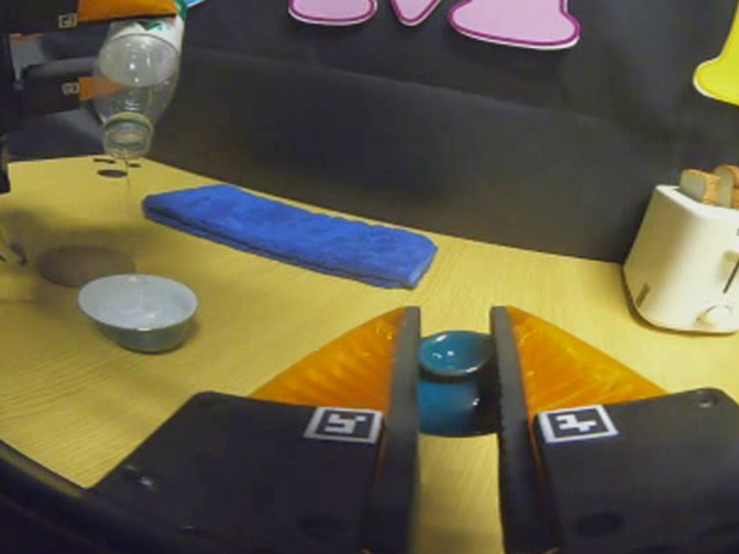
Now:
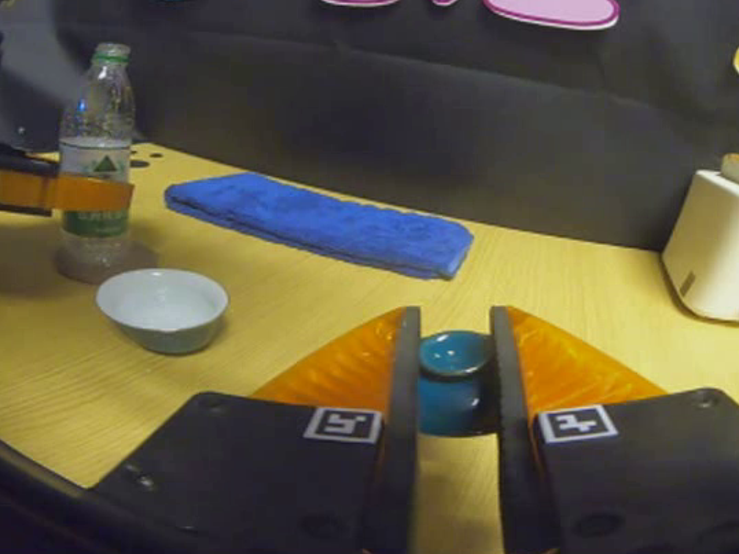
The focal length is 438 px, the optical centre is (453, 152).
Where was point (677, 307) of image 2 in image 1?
[634, 317]
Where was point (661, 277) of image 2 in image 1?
[620, 287]
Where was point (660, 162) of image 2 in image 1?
[618, 178]
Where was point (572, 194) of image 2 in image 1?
[533, 208]
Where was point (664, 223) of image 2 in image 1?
[623, 236]
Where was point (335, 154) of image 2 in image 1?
[306, 167]
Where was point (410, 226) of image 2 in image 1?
[376, 237]
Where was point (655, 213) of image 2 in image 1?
[614, 227]
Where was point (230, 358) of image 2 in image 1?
[199, 359]
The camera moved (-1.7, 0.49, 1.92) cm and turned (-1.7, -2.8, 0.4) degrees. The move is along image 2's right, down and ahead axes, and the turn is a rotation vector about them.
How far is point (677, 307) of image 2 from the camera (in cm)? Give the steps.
Same point in image 1: (634, 317)
Lens distortion: too large to triangulate
Depth by eye ≈ 35.9 cm
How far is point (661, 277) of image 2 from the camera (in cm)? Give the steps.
Same point in image 1: (620, 287)
Lens distortion: too large to triangulate
Depth by eye ≈ 43.1 cm
